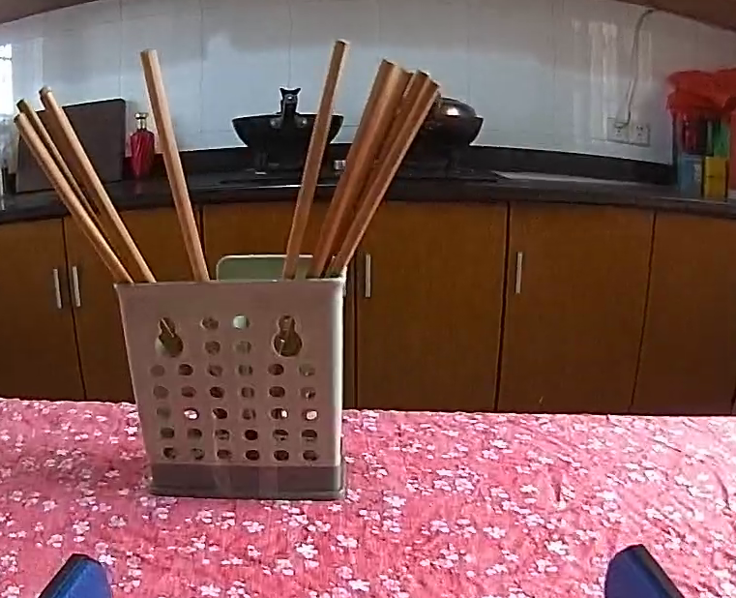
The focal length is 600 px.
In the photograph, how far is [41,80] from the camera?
6.188 ft

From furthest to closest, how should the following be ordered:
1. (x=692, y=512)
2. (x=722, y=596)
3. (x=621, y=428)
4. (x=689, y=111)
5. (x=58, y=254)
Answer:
(x=689, y=111), (x=58, y=254), (x=621, y=428), (x=692, y=512), (x=722, y=596)

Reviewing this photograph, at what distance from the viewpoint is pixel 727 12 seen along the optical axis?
1703mm

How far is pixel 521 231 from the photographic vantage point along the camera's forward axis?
1.49 metres

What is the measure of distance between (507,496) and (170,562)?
219mm

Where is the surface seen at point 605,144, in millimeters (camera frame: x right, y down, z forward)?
(856, -582, 2009)

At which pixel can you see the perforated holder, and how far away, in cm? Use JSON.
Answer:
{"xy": [245, 386], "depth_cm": 34.8}

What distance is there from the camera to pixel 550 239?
59.09 inches

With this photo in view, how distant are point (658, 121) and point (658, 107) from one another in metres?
0.05

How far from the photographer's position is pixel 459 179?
1550 millimetres

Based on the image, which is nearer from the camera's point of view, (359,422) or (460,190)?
(359,422)

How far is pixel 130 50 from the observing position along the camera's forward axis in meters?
1.88

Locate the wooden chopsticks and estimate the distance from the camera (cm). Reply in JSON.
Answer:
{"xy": [352, 184], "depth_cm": 30.5}

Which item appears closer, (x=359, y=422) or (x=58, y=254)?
(x=359, y=422)

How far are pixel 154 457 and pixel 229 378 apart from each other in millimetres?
81

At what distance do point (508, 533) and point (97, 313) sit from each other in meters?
1.42

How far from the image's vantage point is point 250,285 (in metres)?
0.33

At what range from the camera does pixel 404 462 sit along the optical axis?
0.42 metres

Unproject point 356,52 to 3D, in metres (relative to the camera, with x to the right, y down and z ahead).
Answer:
(-0.036, -0.844, 1.920)
